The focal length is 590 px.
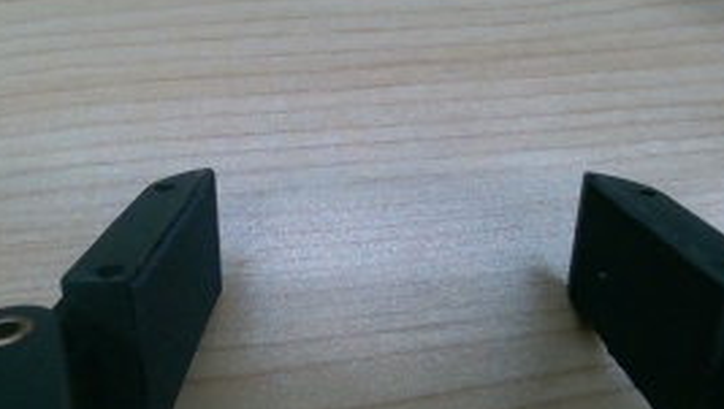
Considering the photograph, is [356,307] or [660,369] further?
[356,307]

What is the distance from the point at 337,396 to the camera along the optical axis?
102 millimetres

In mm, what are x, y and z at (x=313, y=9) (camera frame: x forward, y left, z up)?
(141, 12, 47)

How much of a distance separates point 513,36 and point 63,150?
0.342 feet

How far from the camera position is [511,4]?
14.4cm

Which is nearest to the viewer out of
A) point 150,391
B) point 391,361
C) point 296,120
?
point 150,391

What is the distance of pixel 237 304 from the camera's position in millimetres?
108

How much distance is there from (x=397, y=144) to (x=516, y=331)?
44 millimetres

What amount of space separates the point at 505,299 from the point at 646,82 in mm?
64

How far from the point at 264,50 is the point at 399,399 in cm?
8.2

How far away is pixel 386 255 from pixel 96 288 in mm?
61

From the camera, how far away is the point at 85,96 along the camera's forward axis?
127 millimetres

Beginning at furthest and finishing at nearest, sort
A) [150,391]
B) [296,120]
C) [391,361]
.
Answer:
[296,120] → [391,361] → [150,391]

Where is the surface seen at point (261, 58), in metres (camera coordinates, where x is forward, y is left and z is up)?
(0.133, 0.023, 0.034)

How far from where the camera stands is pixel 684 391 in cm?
7.2

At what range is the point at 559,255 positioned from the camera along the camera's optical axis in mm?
115

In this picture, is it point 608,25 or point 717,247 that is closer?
point 717,247

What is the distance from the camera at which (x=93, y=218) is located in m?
0.11

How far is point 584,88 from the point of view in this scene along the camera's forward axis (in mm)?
133

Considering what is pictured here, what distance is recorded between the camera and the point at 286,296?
10.9cm

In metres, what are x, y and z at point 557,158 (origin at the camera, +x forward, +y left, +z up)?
(0.124, -0.041, 0.010)

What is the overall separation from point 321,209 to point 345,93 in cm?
2.9

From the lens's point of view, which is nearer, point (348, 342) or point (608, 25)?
point (348, 342)
